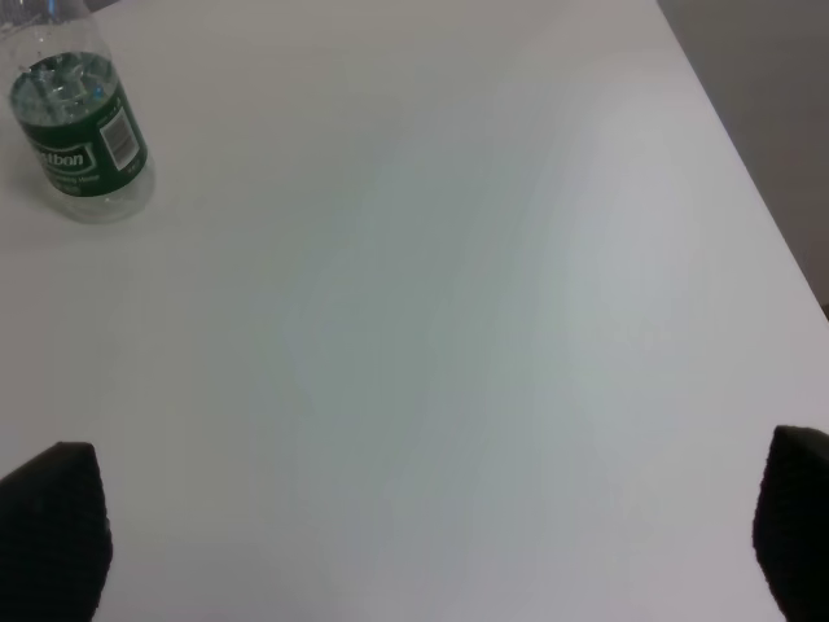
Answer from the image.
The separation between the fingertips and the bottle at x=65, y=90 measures 14 inches.
